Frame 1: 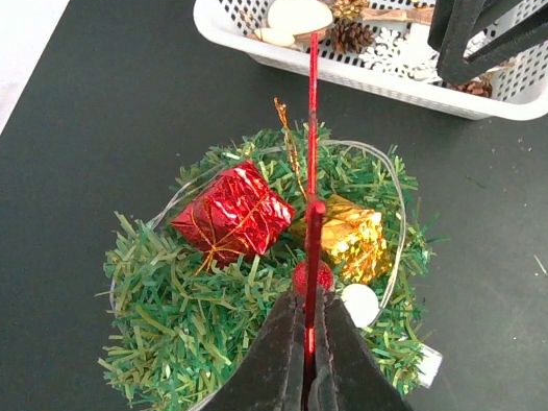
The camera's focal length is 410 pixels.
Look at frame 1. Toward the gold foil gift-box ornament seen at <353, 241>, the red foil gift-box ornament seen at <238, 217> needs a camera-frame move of 0.046 m to the right, 0.012 m down and 0.017 m forward.
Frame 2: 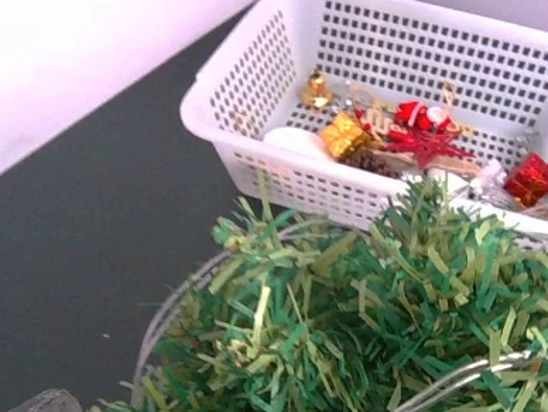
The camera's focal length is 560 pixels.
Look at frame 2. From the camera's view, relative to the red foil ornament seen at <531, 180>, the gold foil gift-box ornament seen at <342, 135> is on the left.
